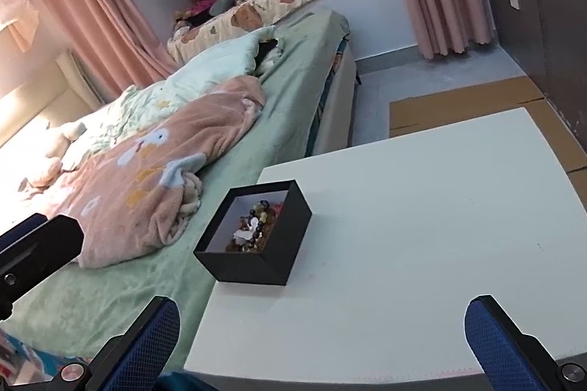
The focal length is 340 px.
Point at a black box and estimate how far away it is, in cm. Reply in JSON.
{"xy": [267, 267], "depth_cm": 35.4}
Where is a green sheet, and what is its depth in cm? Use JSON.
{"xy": [76, 309], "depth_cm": 51.3}
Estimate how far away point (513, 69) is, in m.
1.34
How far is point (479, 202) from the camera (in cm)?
34.7
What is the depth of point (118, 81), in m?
2.03
